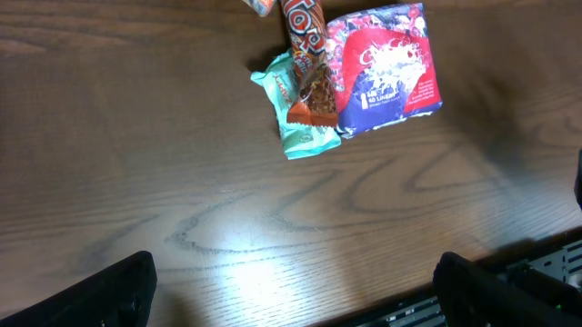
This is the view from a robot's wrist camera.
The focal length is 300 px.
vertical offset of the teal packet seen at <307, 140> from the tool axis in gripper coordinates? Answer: down 45 millimetres
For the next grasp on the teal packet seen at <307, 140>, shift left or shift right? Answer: right
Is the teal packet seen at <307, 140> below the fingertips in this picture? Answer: no
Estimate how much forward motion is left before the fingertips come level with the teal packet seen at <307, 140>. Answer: 226 millimetres
